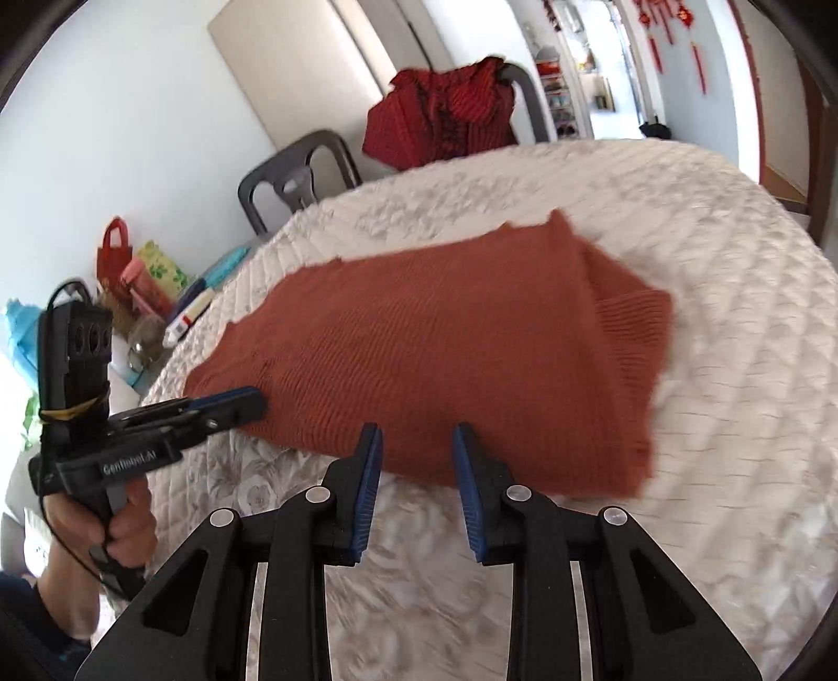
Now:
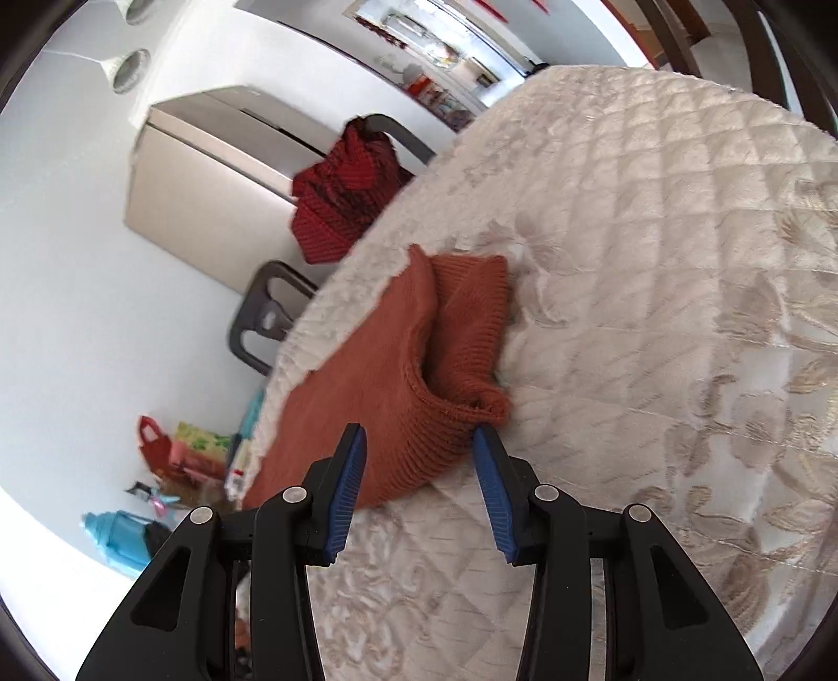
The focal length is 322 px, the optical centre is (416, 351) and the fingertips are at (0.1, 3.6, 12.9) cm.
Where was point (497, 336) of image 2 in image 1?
[654, 371]
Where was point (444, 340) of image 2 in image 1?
[591, 335]
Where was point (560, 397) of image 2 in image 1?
[694, 466]
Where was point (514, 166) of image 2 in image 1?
[671, 213]
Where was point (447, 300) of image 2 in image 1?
[603, 296]
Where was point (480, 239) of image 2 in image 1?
[630, 255]
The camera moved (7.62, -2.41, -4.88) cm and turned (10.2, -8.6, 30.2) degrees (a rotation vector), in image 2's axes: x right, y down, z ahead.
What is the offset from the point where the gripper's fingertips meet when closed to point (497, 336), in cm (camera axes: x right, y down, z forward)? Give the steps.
In image 1: (654, 371)
Lens distortion: too large to triangulate
Estimated depth ≈ 14.7 cm
Right of the camera = (x - centre x) · depth / focal length = (497 - 416) · 14.7 / 322 = 3.7 cm
Down from the camera = (y - centre y) · depth / focal length = (336 - 351) · 14.7 / 322 = -0.7 cm
Offset = (right, down, depth) - fingertips = (3.7, -0.7, 14.7) - (0.1, 3.6, 12.9) = (3.6, -4.3, 1.8) cm
Between the fingers? no
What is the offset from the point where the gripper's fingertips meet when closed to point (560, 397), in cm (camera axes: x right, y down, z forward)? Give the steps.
In image 1: (694, 466)
Lens distortion: too large to triangulate
Estimated depth ≈ 11.1 cm
Right of the camera ≈ 5.4 cm
Down from the camera ≈ 1.7 cm
Offset = (right, down, depth) - fingertips = (5.4, 1.7, 11.1) - (0.1, 3.6, 12.9) = (5.3, -1.9, -1.8) cm
Between the fingers? no
